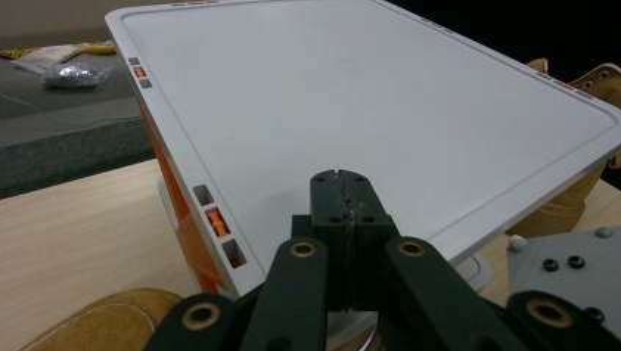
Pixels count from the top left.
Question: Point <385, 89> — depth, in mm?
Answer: It's about 188 mm away.

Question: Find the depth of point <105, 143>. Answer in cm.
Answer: Roughly 131.5 cm.

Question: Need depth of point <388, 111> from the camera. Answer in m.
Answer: I'd say 0.171 m.

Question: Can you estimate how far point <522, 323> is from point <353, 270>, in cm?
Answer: Around 3.6 cm.

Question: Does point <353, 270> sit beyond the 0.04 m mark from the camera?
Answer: Yes.

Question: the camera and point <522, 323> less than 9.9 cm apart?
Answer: Yes.

